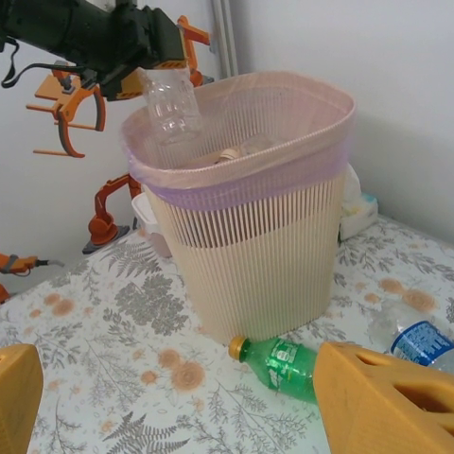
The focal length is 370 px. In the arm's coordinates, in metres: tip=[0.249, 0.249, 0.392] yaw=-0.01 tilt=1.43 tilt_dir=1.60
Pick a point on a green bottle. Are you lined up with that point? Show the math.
Green bottle: pixel (279, 364)
Where the gripper would land, going straight down: below the image
Gap right in the image ≈ 0.053 m
Gap up in the image ≈ 0.207 m
Image right, in the arm's axes = (cos(yaw), sin(yaw)) = (cos(-0.01), sin(-0.01)) = (1.000, -0.010)
Image up, in the arm's axes = (-sin(yaw), cos(yaw)) = (0.010, 1.000)
Move = gap right × image right + gap up × image up = 0.053 × (1.000, -0.010) + 0.207 × (0.010, 1.000) = (0.055, 0.206) m
New position = tip + move = (0.249, 0.249) + (0.055, 0.206) = (0.304, 0.455) m
Length of the move = √(0.055² + 0.206²) = 0.213 m
Lined up (within 0.02 m)? 0.213 ≥ 0.02, so no
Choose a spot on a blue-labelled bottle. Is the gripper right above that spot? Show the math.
Blue-labelled bottle: pixel (416, 336)
Where the gripper would land, going straight down: below the image
Gap right in the image ≈ 0.211 m
Gap up in the image ≈ 0.218 m
Image right, in the arm's axes = (cos(yaw), sin(yaw)) = (cos(-0.01), sin(-0.01)) = (1.000, -0.010)
Image up, in the arm's axes = (-sin(yaw), cos(yaw)) = (0.010, 1.000)
Move = gap right × image right + gap up × image up = 0.211 × (1.000, -0.010) + 0.218 × (0.010, 1.000) = (0.213, 0.216) m
New position = tip + move = (0.249, 0.249) + (0.213, 0.216) = (0.462, 0.465) m
Length of the move = √(0.213² + 0.216²) = 0.303 m
Lined up (within 0.02 m)? 0.303 ≥ 0.02, so no
